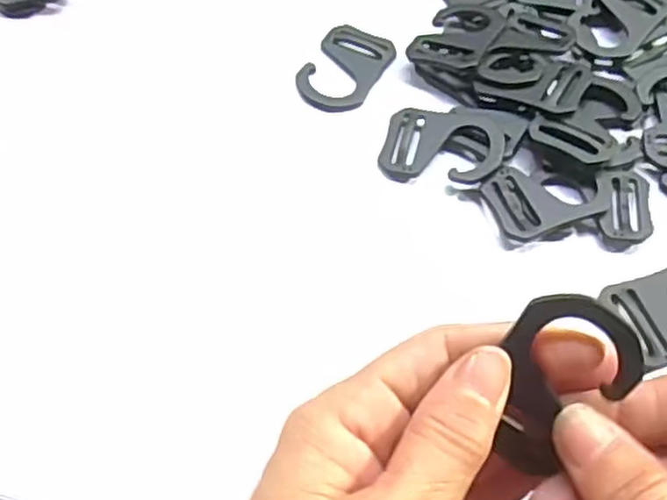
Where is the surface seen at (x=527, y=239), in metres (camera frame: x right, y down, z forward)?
(0.075, -0.004, 0.272)

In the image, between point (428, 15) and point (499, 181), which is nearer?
point (499, 181)

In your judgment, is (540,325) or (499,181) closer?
(540,325)

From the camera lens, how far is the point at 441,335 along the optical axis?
0.607ft

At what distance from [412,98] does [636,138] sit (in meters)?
0.10

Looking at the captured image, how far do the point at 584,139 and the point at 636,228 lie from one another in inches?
1.62

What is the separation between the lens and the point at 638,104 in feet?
0.97

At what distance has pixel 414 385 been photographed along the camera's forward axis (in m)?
0.18

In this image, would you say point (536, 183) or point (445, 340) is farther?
point (536, 183)

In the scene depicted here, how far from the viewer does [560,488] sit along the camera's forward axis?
0.18 m

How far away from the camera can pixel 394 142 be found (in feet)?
0.98

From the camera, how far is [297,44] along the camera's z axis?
0.34m

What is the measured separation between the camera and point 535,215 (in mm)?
276

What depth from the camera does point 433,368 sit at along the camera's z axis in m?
0.18

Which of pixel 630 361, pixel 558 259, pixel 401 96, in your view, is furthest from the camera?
pixel 401 96

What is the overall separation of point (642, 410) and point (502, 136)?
0.463 feet

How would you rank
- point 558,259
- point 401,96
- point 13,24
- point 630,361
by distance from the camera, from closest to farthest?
1. point 630,361
2. point 558,259
3. point 401,96
4. point 13,24

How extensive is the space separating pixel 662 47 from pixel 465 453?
9.73 inches

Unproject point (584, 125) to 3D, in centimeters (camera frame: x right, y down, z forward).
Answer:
(10.4, -5.2, 29.0)

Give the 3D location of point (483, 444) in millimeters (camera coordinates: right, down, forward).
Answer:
(36, 46, 167)

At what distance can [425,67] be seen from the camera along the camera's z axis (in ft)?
1.05

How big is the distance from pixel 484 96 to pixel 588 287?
9.8 cm

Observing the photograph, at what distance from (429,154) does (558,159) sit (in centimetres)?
5.3
